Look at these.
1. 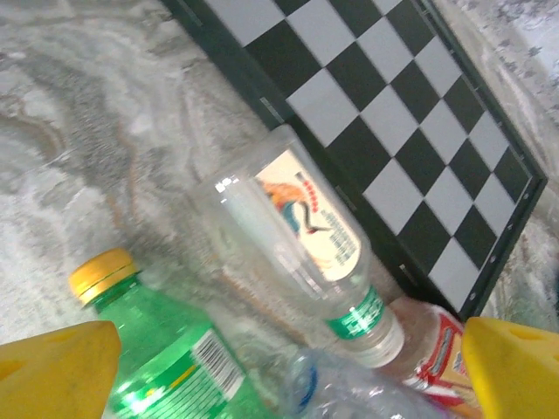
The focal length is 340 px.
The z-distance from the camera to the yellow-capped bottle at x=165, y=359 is 15.2cm.
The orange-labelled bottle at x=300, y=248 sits 18.4cm from the camera.
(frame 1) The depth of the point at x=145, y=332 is 15.9cm.
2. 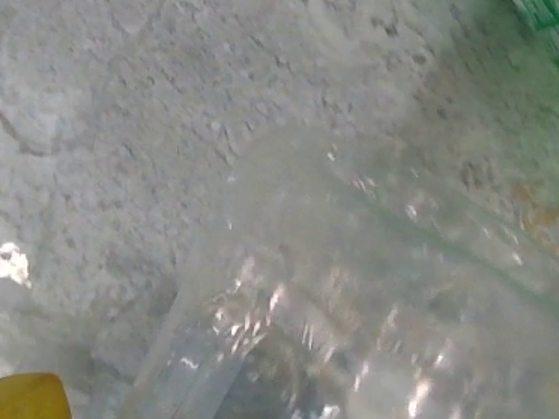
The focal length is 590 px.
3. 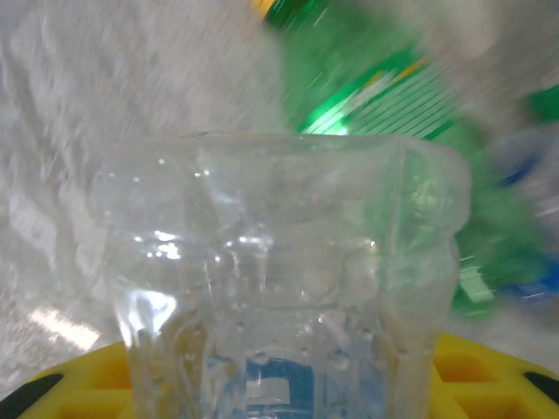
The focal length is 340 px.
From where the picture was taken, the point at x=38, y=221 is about 13.7cm away.
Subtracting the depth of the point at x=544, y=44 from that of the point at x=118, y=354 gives -13.1cm.
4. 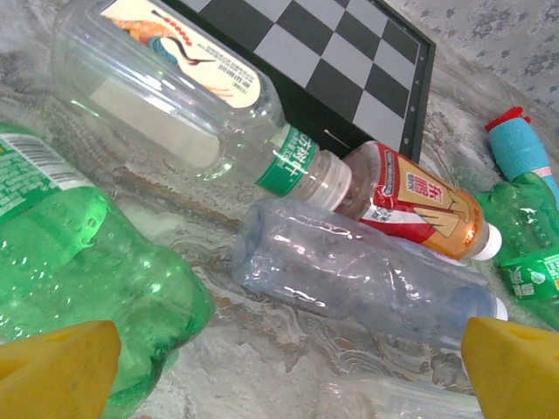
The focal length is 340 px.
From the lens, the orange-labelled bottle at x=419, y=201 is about 20.5cm away.
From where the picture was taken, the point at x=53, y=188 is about 11.5cm away.
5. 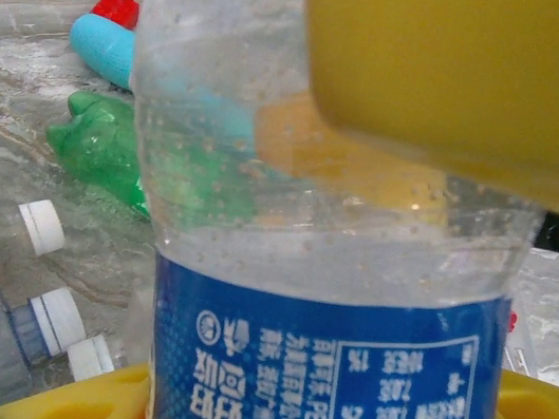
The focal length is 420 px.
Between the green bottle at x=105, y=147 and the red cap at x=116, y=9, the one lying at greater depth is the red cap.
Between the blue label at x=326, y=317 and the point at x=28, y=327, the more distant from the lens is the point at x=28, y=327.
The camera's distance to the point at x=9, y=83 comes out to 33.0cm.
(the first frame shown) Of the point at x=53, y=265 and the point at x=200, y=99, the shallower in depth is the point at x=53, y=265.
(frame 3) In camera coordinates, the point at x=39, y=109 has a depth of 13.6cm.
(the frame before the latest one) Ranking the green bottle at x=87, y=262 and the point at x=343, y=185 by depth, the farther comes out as the point at x=343, y=185.
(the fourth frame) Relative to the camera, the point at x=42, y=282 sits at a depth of 10.3cm.
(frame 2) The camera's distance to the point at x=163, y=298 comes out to 12.4cm.
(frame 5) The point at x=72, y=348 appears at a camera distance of 20.1cm.
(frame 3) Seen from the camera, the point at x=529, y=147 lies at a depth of 15.3cm.
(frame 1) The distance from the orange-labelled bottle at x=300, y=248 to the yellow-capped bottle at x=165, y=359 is 8.3cm.
